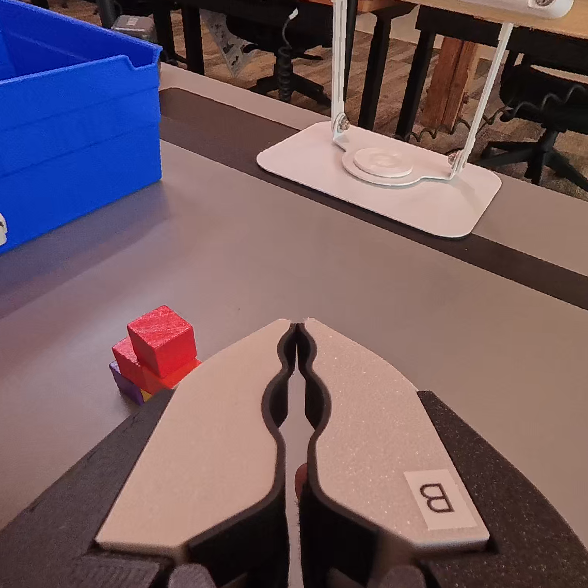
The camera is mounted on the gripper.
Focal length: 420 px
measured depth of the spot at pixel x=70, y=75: 29.1 cm
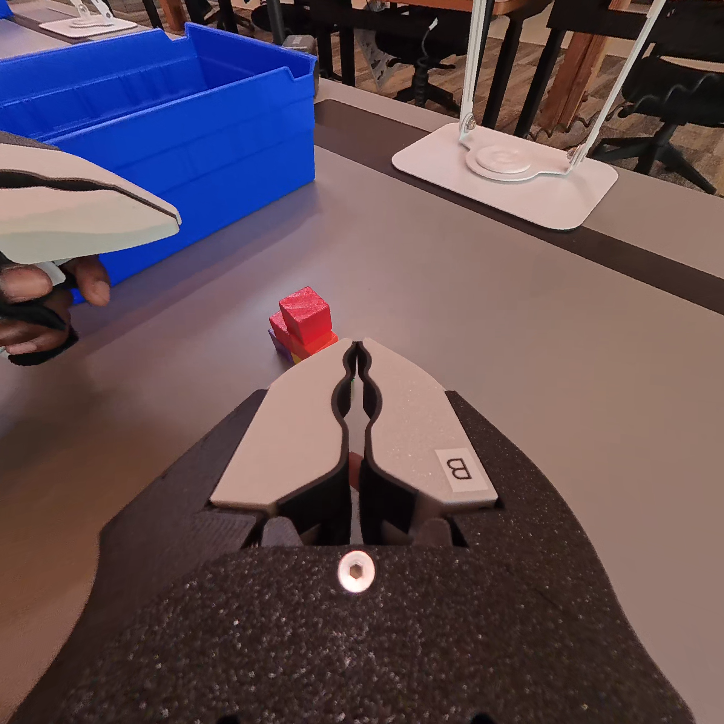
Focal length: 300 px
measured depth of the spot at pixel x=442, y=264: 27.1 cm
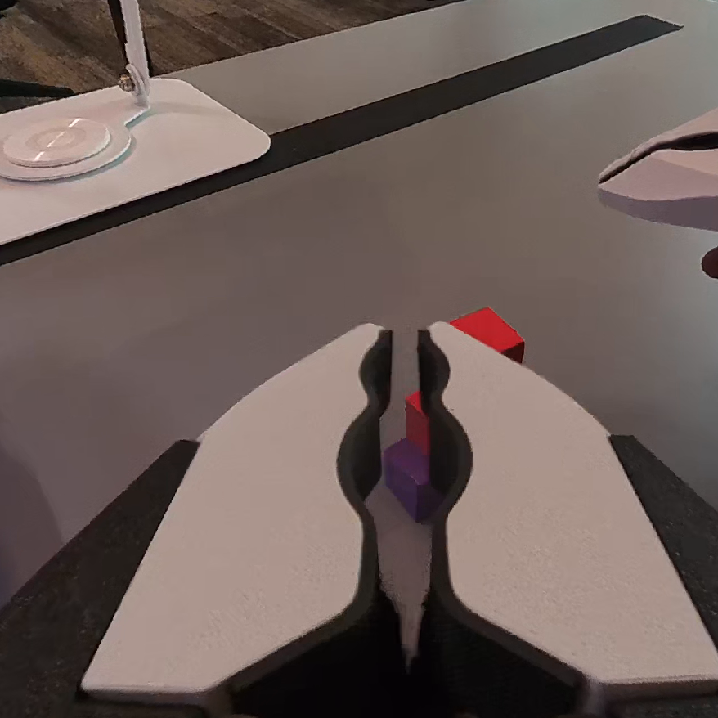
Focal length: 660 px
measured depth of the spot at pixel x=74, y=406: 27.4 cm
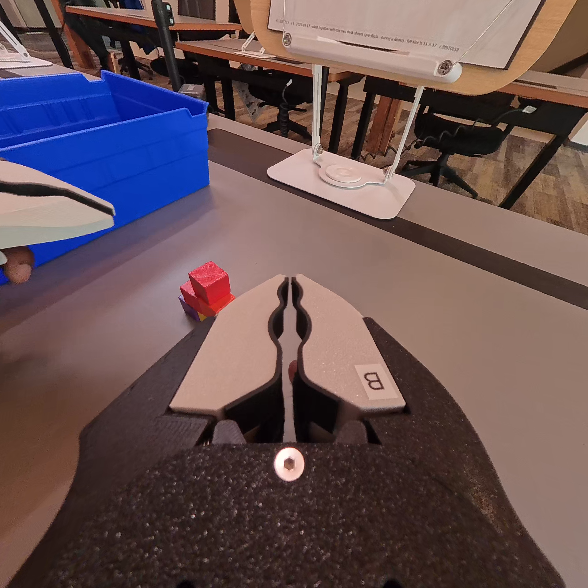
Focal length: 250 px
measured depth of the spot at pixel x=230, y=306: 10.0 cm
